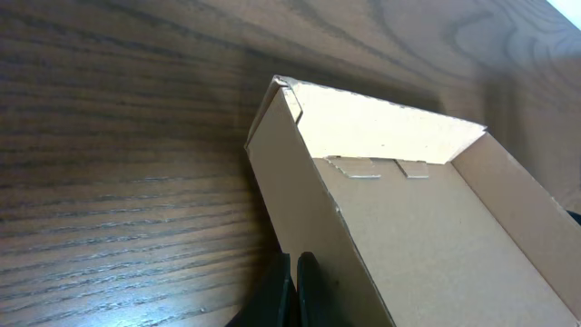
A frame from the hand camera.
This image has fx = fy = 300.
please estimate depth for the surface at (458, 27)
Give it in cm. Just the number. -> 28.0
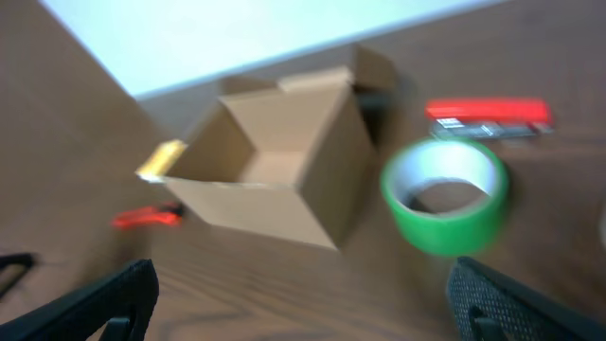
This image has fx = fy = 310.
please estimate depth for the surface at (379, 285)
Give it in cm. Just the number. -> 25.6
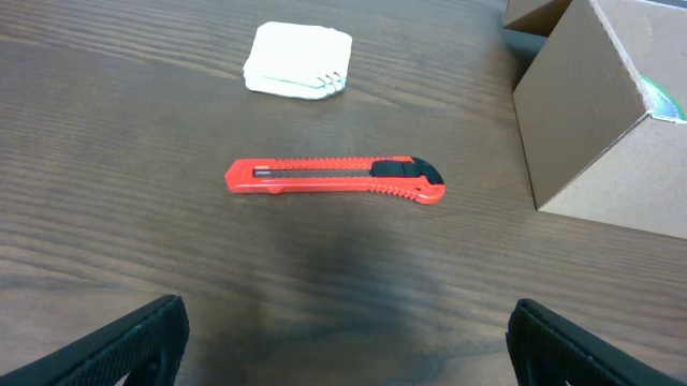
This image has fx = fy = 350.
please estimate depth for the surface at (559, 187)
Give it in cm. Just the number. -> 23.3
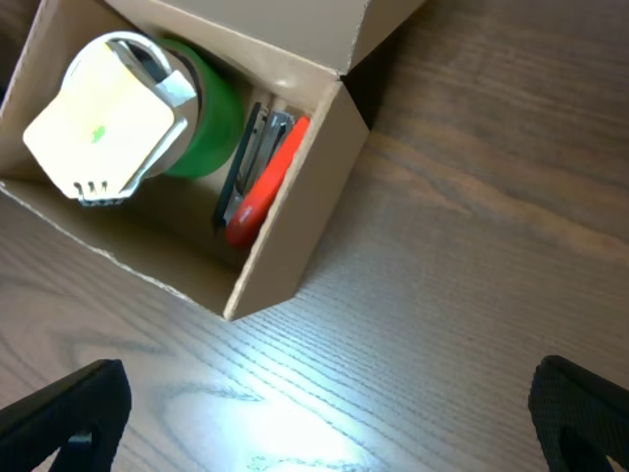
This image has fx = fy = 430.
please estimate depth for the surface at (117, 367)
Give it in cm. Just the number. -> 9.4
